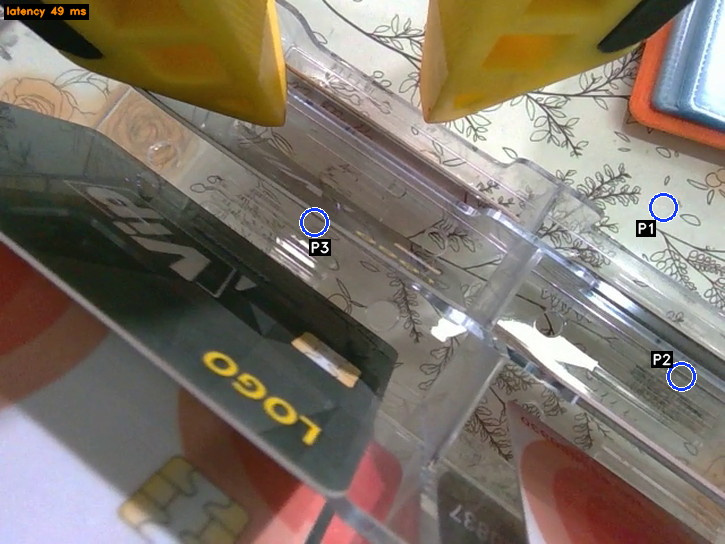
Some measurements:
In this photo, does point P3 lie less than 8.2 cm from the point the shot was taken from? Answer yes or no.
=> No
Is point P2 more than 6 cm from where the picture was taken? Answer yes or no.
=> Yes
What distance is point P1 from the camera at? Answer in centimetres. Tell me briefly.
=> Point P1 sits 14.2 cm from the camera.
